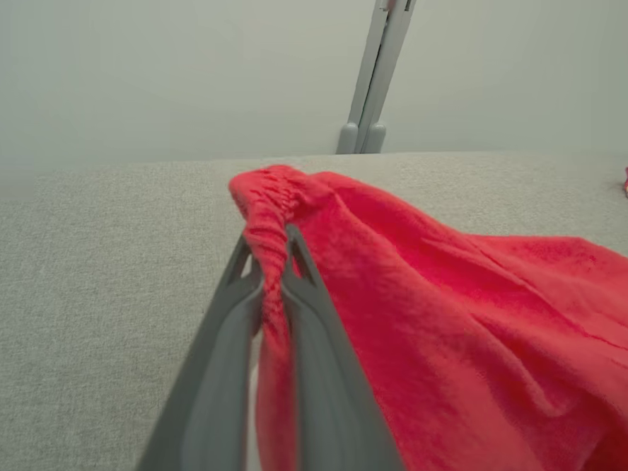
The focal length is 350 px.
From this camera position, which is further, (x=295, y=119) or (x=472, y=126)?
(x=472, y=126)

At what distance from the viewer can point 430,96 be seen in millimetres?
793

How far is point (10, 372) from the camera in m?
0.18

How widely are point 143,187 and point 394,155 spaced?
1.005ft

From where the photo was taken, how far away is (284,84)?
67.0 centimetres

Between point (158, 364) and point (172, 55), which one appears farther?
point (172, 55)

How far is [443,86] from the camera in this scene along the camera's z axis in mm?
786

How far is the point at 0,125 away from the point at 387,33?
753mm

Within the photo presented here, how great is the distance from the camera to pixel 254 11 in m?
0.56

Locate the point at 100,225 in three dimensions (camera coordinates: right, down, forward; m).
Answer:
(-0.179, -0.008, 0.268)

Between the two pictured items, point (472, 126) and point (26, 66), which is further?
point (472, 126)

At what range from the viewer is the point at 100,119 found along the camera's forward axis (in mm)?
594

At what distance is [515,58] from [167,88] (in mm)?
743

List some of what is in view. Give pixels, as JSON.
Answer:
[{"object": "garment", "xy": [479, 341]}]

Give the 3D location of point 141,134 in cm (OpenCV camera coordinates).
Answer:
(-34.4, -20.4, 64.0)

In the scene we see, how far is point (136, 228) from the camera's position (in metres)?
0.27

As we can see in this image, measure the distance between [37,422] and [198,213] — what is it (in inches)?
7.24

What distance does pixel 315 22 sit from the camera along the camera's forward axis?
60.9cm
